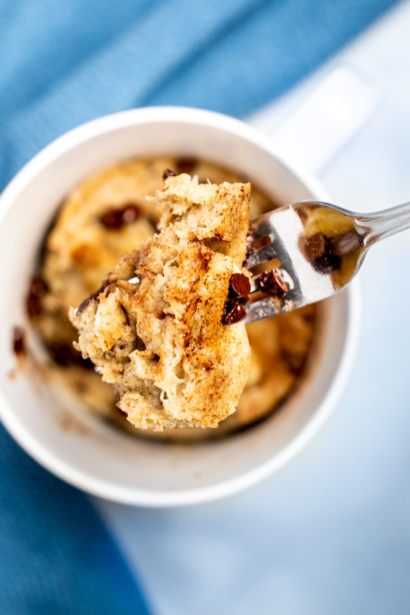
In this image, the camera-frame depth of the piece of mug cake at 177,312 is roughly 199 millimeters.
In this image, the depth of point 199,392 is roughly 202 millimeters.
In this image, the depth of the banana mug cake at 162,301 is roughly 204 millimeters.
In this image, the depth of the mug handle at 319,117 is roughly 251 millimeters.
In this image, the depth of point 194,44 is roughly 266 millimeters.
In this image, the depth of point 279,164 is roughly 236 millimeters.
